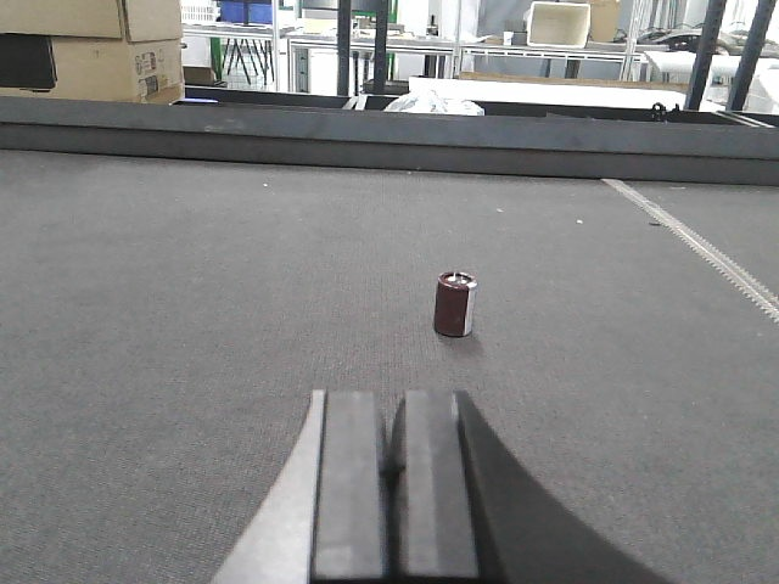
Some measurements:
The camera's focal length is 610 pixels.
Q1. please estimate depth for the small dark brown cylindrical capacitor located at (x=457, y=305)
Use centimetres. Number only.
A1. 44.6

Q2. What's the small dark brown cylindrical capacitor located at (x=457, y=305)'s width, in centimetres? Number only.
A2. 2.9

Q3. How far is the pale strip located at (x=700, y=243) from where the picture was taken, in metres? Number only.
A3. 0.670

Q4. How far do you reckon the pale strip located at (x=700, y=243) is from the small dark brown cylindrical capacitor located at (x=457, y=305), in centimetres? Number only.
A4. 37.1

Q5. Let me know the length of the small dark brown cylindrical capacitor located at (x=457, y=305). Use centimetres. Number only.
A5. 5.0

